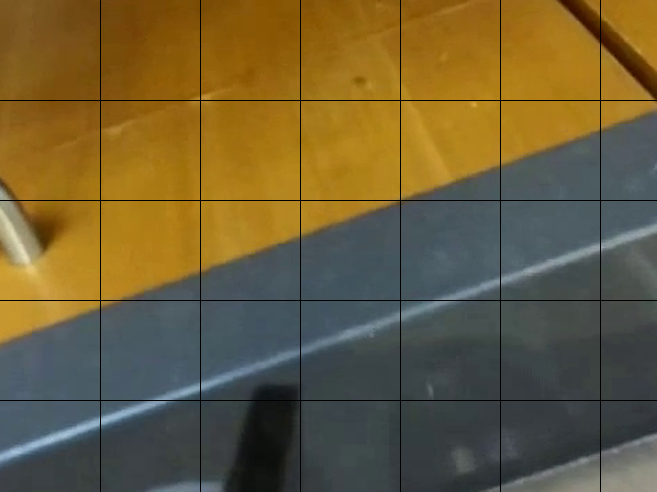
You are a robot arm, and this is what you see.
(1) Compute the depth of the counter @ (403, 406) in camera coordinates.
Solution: around 0.192 m
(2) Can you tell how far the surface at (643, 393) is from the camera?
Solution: around 0.198 m
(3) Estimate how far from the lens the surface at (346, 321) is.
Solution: around 0.182 m
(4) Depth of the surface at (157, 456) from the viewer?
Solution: around 0.195 m
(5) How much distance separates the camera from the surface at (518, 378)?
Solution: around 0.192 m
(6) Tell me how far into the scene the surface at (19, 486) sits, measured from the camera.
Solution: around 0.194 m
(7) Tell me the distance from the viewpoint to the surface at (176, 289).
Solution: around 0.205 m
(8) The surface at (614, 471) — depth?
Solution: around 0.211 m
